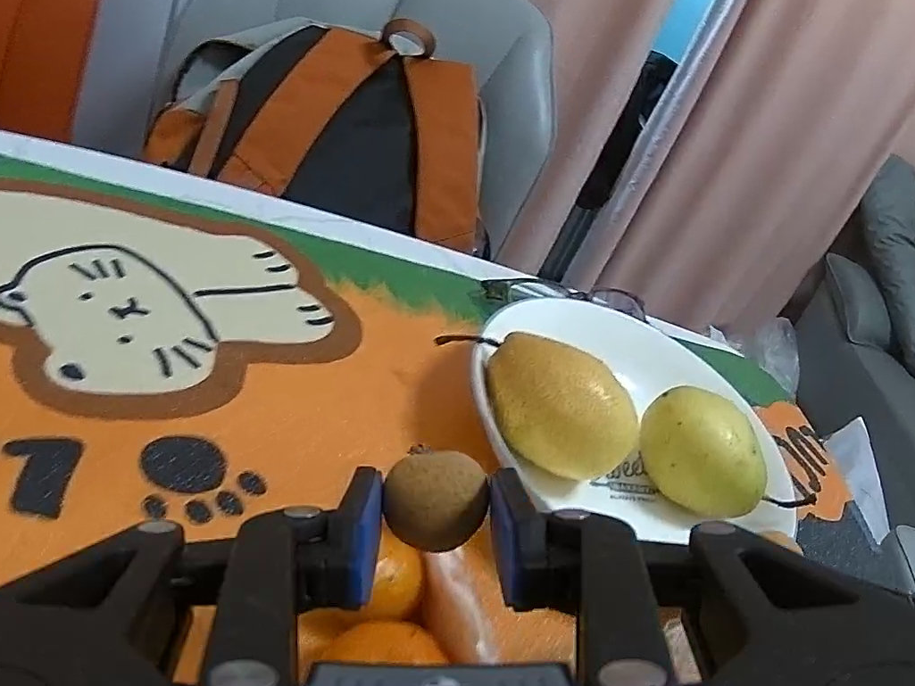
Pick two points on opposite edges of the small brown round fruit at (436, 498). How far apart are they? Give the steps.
True span: about 2.3 cm
Edges: (436, 451), (436, 551)
Span in the image = 551 - 451 = 100 px
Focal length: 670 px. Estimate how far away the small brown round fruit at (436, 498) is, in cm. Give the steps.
Depth = focal length * true span / span in the image = 670 * 2.3 / 100 = 15.4 cm
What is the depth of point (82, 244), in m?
0.34
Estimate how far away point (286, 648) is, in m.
0.07
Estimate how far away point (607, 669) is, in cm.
6.1
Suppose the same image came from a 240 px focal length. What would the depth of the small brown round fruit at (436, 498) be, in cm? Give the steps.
Depth = focal length * true span / span in the image = 240 * 2.3 / 100 = 5.5 cm
